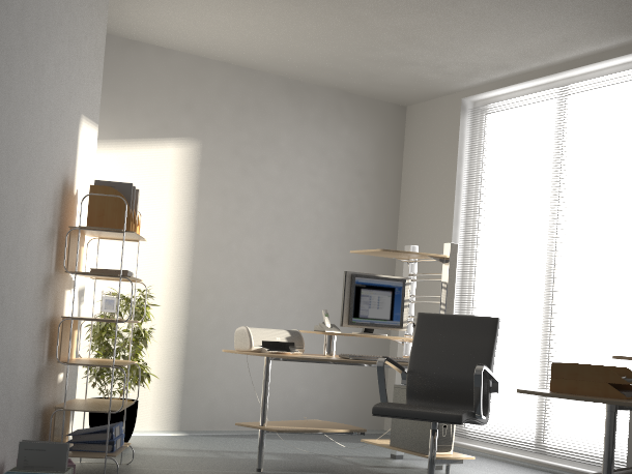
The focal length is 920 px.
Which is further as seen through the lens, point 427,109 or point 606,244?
point 427,109

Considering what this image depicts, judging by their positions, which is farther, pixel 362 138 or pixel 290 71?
pixel 362 138

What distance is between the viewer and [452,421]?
14.8ft

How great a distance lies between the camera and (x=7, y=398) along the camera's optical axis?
4426 millimetres

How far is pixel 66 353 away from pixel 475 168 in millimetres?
3855

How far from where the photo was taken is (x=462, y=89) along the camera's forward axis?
304 inches

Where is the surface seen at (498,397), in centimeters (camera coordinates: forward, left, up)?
(701, -142, -125)

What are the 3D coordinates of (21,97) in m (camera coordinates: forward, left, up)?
(4.35, 1.33, 0.63)

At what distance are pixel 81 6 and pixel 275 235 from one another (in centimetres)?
278

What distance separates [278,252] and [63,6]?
3163 millimetres

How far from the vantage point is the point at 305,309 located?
7842mm

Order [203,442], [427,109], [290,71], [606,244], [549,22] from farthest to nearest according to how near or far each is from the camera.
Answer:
[427,109]
[290,71]
[203,442]
[606,244]
[549,22]

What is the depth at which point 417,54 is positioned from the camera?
6.89 metres

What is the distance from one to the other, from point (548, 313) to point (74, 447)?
345cm

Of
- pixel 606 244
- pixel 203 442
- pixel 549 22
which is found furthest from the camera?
pixel 203 442

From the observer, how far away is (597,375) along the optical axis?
3388 mm

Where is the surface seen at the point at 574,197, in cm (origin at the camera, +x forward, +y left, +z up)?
(674, -192, 30)

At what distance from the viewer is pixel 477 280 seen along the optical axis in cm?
741

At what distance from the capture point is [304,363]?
7.81 m

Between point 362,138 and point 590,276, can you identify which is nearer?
point 590,276

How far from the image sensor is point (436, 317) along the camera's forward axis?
5.22 m

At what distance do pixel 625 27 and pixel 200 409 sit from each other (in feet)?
13.9

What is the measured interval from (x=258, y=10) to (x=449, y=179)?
237 cm
